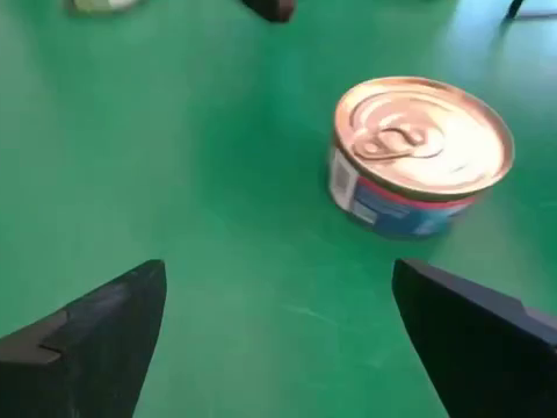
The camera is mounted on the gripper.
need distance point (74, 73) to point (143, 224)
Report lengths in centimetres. Around 16.7 centimetres, point to point.
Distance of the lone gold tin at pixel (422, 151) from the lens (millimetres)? It's roughly 188 millimetres from the lens.
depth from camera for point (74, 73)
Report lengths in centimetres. Around 28.6 centimetres.
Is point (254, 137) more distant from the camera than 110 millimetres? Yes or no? Yes.
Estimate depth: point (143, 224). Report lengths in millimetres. The camera is 203 millimetres from point (143, 224).
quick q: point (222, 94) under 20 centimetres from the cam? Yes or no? No.
